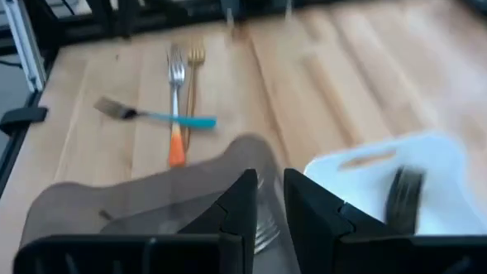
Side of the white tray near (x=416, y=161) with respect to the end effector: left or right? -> Pretty sure it's right.
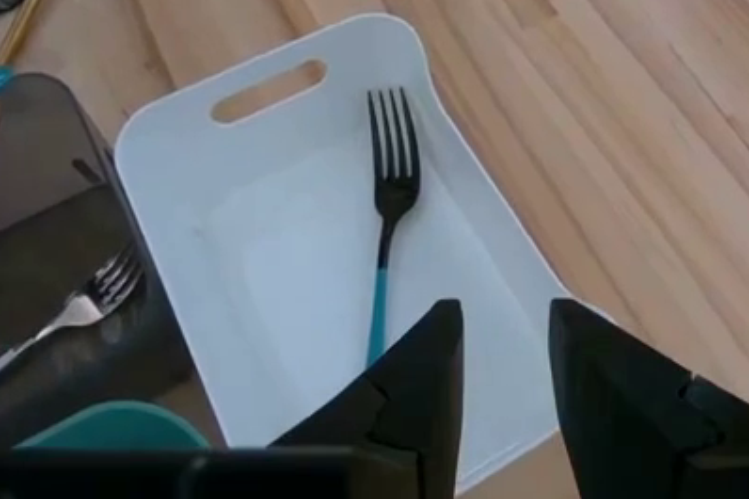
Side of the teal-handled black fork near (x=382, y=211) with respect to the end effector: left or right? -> Pretty sure it's left.
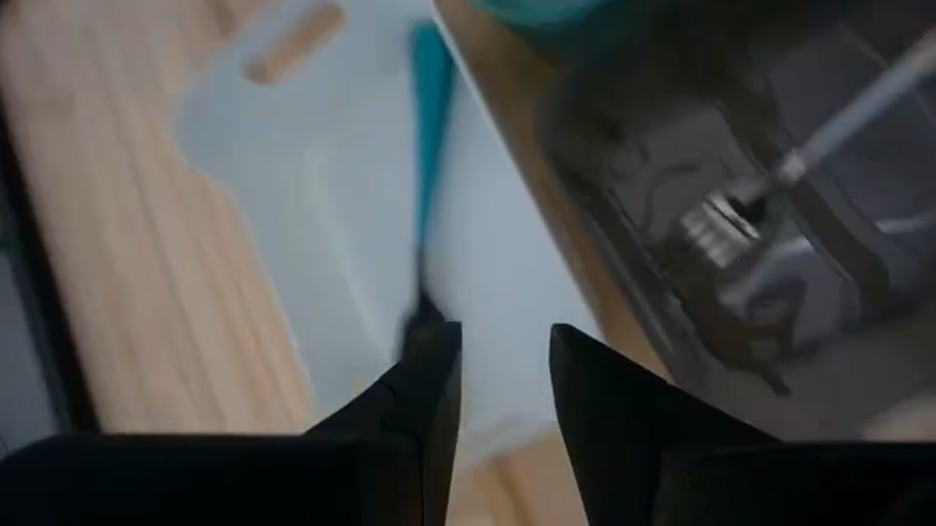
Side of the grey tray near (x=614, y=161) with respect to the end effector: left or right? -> Pretty sure it's right.
